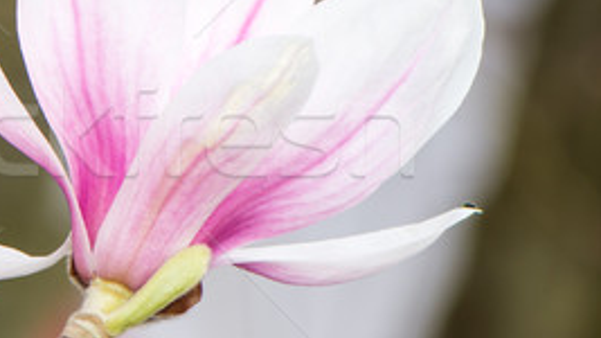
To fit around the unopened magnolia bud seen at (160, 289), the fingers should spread 0.6 cm.
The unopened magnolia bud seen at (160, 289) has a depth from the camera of 43.2 cm.
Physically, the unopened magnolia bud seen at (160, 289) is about 2.4 cm in length.
